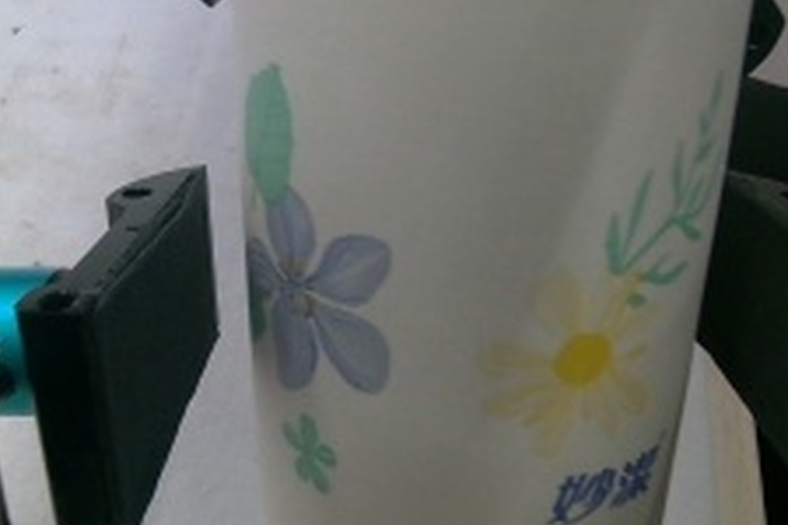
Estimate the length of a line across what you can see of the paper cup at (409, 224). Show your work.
Physical span ≈ 4.6 cm
Edge pixels: (246, 224), (712, 224)
Span in the image = 712 − 246 = 466 px
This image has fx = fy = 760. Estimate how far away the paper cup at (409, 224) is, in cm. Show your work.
Depth = focal length × physical span ÷ span in the image = 760 × 4.6 ÷ 466 = 7.5 cm
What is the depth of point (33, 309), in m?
0.069
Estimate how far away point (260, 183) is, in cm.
7.9
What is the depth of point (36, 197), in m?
0.200
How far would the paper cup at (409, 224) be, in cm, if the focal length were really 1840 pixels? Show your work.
Depth = focal length × physical span ÷ span in the image = 1840 × 4.6 ÷ 466 = 18.2 cm
